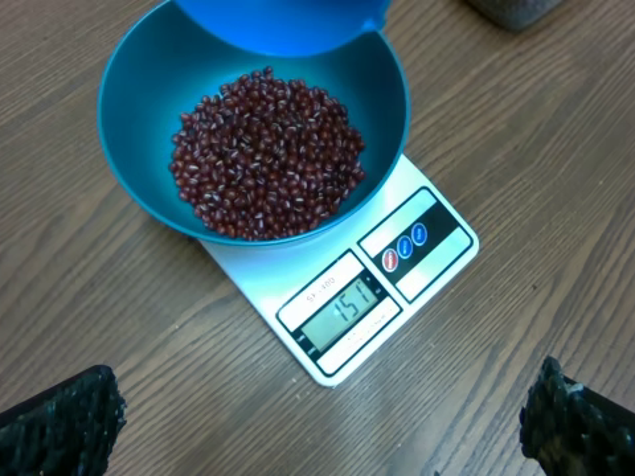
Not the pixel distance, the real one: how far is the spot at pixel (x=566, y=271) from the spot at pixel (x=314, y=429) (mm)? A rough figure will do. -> roughly 217 mm
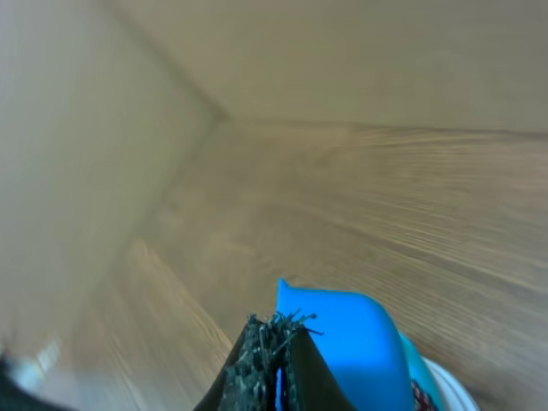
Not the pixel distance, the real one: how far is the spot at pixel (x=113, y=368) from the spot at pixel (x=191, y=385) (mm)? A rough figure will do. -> roughly 231 mm
